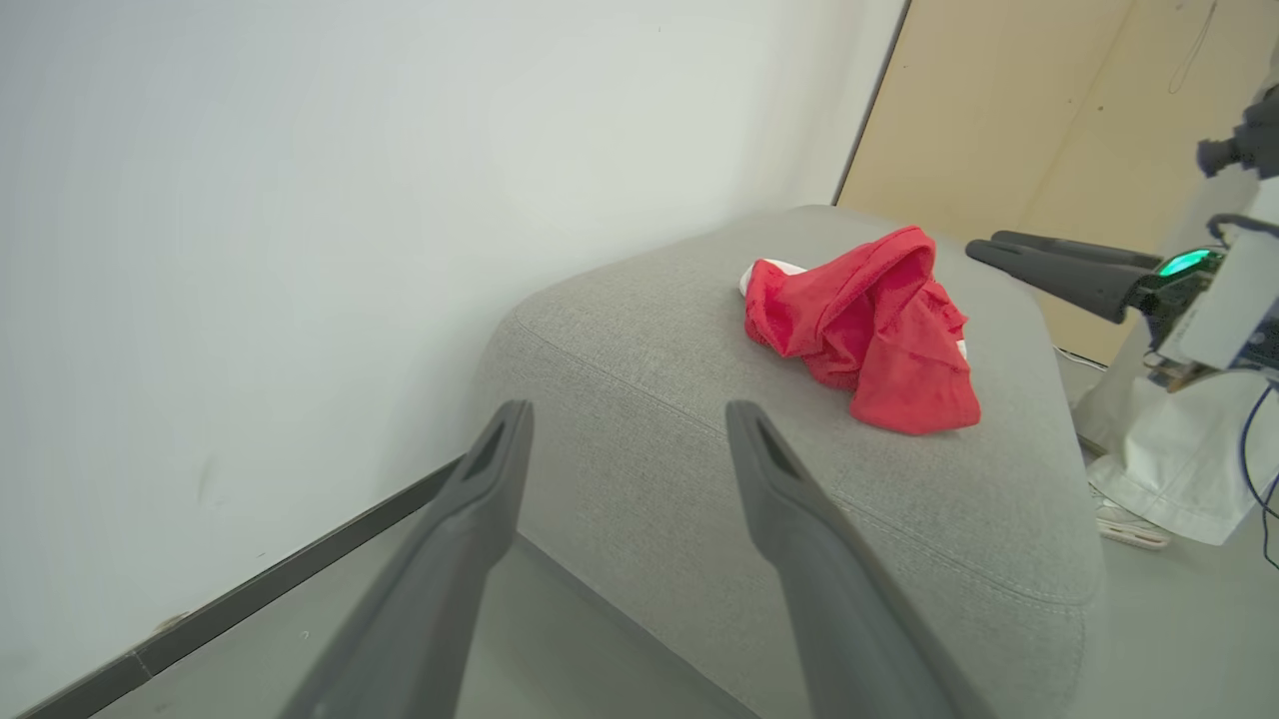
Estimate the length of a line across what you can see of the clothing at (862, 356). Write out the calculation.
Physical size ≈ 12.7 cm
Opposite edges: (840, 256), (878, 425)
Apparent size = √((878 − 840)² + (425 − 256)²) = 173 px
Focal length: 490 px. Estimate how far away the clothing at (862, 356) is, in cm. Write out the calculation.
Depth = focal length × physical size ÷ apparent size = 490 × 12.7 ÷ 173 = 36.0 cm
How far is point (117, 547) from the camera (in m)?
0.360
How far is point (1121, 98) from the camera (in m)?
1.278
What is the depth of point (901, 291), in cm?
32.9
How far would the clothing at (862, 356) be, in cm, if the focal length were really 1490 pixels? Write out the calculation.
Depth = focal length × physical size ÷ apparent size = 1490 × 12.7 ÷ 173 = 109.4 cm
